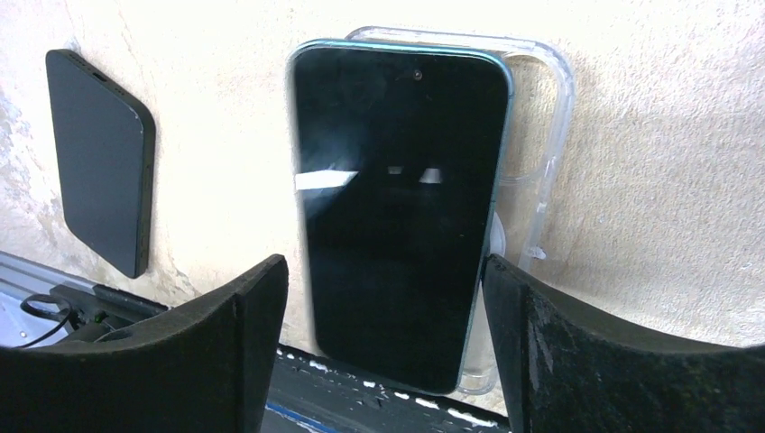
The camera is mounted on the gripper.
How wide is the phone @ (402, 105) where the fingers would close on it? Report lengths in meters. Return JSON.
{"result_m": 0.072}
